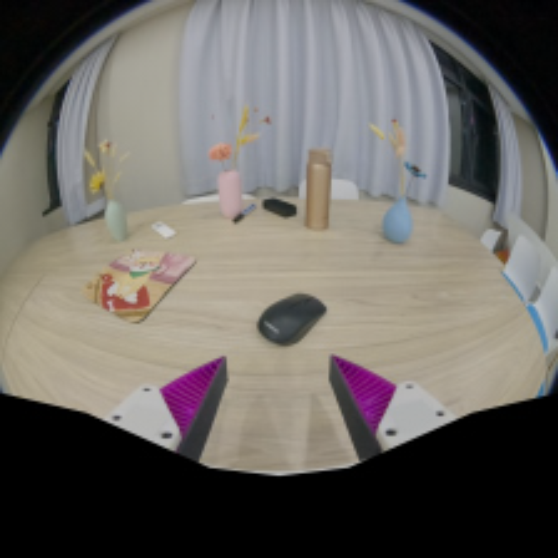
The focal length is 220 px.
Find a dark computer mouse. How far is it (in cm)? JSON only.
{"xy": [287, 320], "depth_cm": 27.8}
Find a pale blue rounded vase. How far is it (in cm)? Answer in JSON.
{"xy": [397, 222], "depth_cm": 48.1}
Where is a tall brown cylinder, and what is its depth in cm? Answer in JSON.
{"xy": [317, 170], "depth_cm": 47.5}
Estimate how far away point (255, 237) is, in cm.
53.4
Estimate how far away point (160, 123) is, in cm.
87.4
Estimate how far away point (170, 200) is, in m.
1.183
